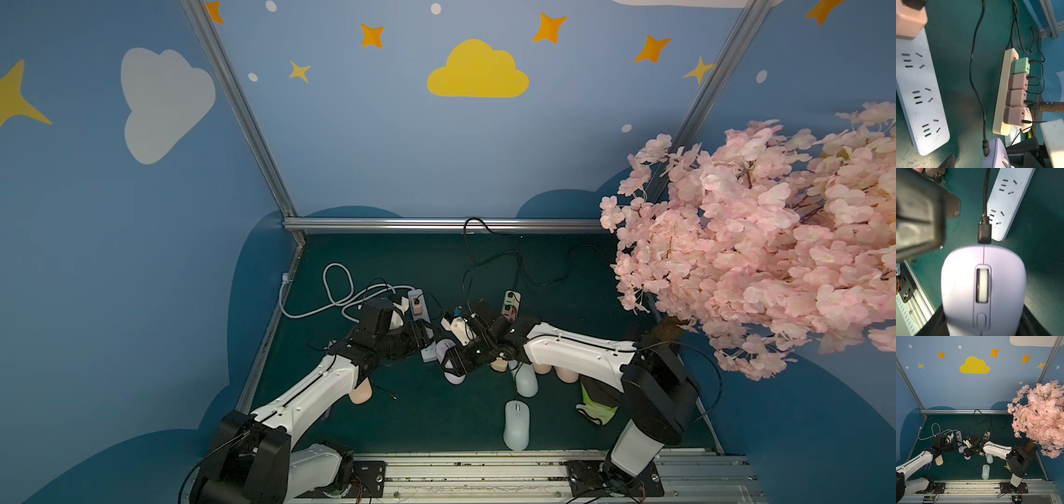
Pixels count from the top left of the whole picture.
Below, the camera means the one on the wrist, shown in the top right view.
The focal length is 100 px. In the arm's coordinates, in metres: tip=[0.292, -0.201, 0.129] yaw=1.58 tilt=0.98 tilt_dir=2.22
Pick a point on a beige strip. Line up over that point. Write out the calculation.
Beige strip: at (1001, 94)
Spot straight below the gripper: (942, 135)
Error right in the image ≈ 0.170 m
Error up in the image ≈ 0.064 m
Image right, in the arm's axes = (cos(yaw), sin(yaw)) = (cos(1.58), sin(1.58)) = (-0.009, 1.000)
Image up, in the arm's axes = (-sin(yaw), cos(yaw)) = (-1.000, -0.009)
Move = error right × image right + error up × image up = 0.170 × (-0.009, 1.000) + 0.064 × (-1.000, -0.009) = (-0.066, 0.169) m
Target = tip + move = (0.292, -0.201) + (-0.066, 0.169) = (0.226, -0.032) m
Distance to move = √((-0.066)² + 0.169²) = 0.181 m
Lined up before the move (within 0.02 m)? 0.181 ≥ 0.02, so no
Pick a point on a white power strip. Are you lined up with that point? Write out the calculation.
White power strip: at (915, 91)
Spot straight below the gripper: (942, 135)
Error right in the image ≈ -0.036 m
Error up in the image ≈ 0.058 m
Image right, in the arm's axes = (cos(yaw), sin(yaw)) = (cos(1.58), sin(1.58)) = (-0.009, 1.000)
Image up, in the arm's axes = (-sin(yaw), cos(yaw)) = (-1.000, -0.009)
Move = error right × image right + error up × image up = -0.036 × (-0.009, 1.000) + 0.058 × (-1.000, -0.009) = (-0.058, -0.037) m
Target = tip + move = (0.292, -0.201) + (-0.058, -0.037) = (0.234, -0.238) m
Distance to move = √((-0.058)² + (-0.037)²) = 0.069 m
Lined up (within 0.02 m)? 0.069 ≥ 0.02, so no
